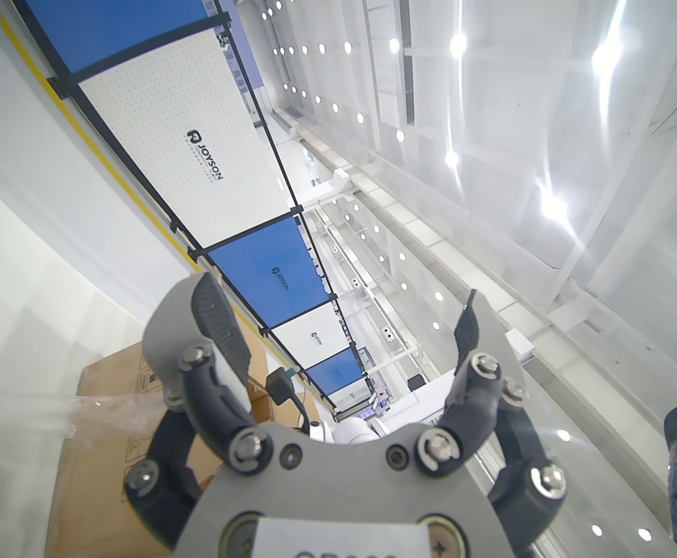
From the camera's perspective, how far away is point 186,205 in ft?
7.21

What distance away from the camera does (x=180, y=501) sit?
0.06 m

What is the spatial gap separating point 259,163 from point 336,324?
8.487 feet

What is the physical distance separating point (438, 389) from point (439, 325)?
1.88 metres

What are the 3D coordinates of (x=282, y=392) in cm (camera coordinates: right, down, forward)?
(-9.0, 16.3, 35.8)

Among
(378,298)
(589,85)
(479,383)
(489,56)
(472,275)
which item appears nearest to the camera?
(479,383)

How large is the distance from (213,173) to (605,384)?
638.2 centimetres

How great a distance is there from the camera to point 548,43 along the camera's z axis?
283.0 centimetres

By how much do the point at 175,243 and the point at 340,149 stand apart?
752.8cm

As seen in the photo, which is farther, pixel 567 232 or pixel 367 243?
pixel 367 243

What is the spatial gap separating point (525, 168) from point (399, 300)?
4.67 metres

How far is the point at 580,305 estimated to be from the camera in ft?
13.89

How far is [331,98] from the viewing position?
24.117 feet

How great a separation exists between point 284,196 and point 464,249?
4.83 meters

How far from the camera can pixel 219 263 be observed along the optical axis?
8.853ft

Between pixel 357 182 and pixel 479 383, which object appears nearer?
pixel 479 383

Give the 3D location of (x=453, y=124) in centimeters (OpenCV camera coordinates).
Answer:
(206.4, -297.5, 473.3)

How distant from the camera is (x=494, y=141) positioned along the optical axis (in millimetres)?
4298

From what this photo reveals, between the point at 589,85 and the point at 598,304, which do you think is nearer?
the point at 589,85

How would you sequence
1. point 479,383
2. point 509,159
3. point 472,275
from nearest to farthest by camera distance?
point 479,383 < point 509,159 < point 472,275

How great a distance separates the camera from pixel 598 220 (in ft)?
11.08

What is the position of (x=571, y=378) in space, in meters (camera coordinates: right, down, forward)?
(3.852, 1.700, 4.063)

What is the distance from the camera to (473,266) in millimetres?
5685
